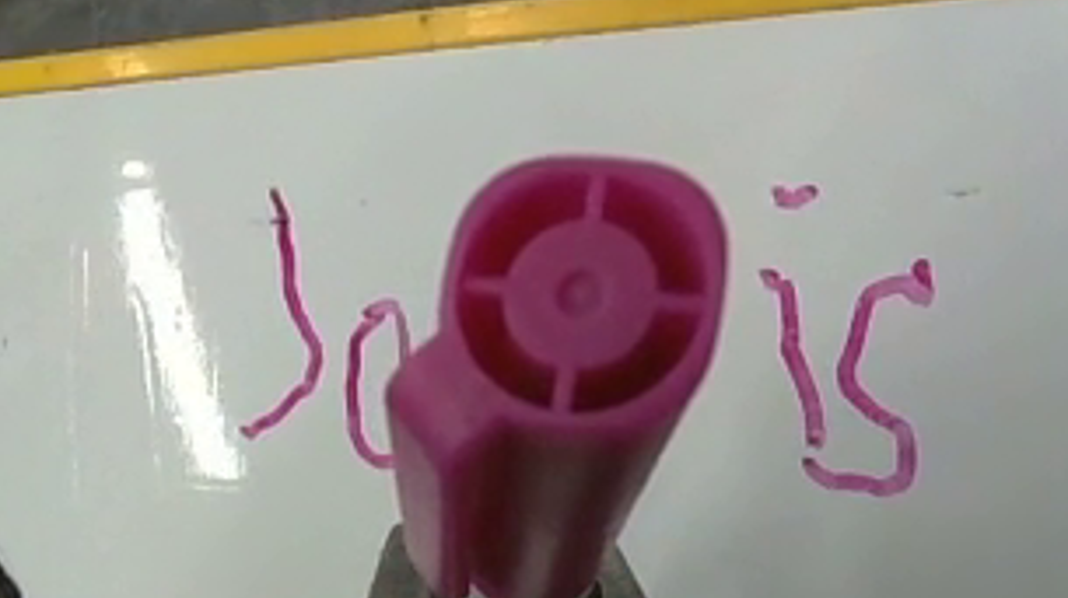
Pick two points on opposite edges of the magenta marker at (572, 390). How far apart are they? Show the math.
True size ~ 1.2 cm
Endpoints: (438, 333), (670, 432)
Size in the image = sqrt((670 - 438)**2 + (432 - 333)**2) = 252 px
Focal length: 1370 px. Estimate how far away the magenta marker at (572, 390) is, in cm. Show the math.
Distance = focal length * true size / size in the image = 1370 * 1.2 / 252 = 6.5 cm
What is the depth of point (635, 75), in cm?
18.4
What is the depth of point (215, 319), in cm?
21.9
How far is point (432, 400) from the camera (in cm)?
6.8
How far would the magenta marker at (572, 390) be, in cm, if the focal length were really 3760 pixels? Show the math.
Distance = focal length * true size / size in the image = 3760 * 1.2 / 252 = 17.9 cm
